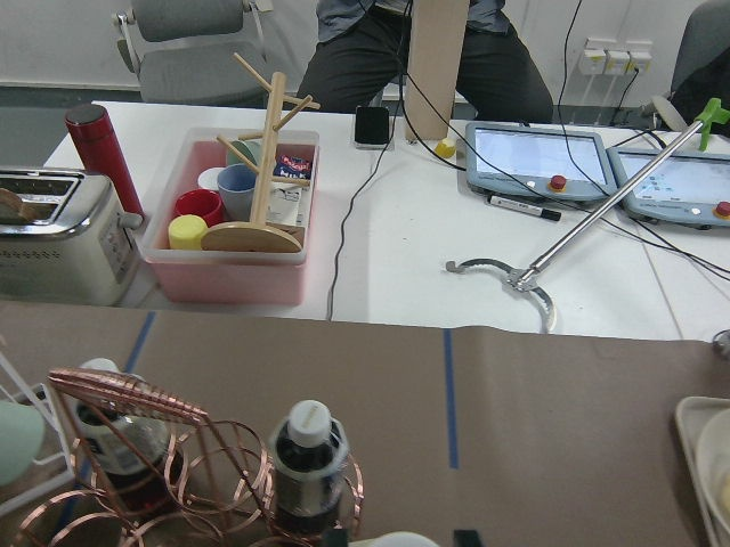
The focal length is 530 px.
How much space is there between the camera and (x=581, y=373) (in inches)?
26.61

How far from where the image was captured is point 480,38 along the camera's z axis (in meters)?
1.355

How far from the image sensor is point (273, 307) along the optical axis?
2.804ft

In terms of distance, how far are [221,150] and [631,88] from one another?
87.60 inches

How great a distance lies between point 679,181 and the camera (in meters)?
1.073

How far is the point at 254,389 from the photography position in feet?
2.116

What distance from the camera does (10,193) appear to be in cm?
69.4

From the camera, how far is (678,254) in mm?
975

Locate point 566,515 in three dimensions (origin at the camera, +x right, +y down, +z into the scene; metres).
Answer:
(0.211, 0.252, 0.558)

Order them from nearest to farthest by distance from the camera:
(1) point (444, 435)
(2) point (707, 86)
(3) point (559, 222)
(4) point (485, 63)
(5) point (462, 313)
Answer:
(1) point (444, 435), (5) point (462, 313), (3) point (559, 222), (4) point (485, 63), (2) point (707, 86)

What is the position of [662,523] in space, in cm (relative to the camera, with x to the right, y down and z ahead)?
(31.1, 26.0, 55.4)

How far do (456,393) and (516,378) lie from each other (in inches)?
3.16

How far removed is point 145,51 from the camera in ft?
7.204

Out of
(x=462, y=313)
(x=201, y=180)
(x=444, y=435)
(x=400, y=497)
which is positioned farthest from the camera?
(x=201, y=180)

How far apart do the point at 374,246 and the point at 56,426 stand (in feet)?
1.852

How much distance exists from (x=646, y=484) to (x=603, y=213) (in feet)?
1.777

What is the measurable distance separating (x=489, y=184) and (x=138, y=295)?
67.5 cm

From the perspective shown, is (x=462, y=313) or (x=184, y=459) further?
(x=462, y=313)

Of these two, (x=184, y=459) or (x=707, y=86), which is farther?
(x=707, y=86)

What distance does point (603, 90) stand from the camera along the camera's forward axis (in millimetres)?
2508

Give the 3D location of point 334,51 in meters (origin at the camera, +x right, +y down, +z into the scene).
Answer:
(-0.078, -0.572, 1.347)

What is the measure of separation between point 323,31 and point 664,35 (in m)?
1.735

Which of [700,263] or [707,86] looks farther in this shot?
[707,86]
